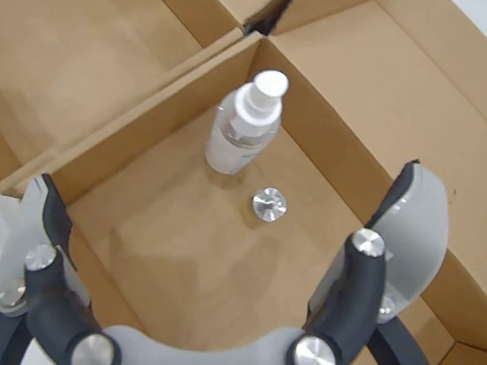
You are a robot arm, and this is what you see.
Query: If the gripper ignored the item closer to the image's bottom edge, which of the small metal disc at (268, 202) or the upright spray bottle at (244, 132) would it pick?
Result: the upright spray bottle
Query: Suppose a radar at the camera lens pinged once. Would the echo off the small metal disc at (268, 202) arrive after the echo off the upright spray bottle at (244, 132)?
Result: yes
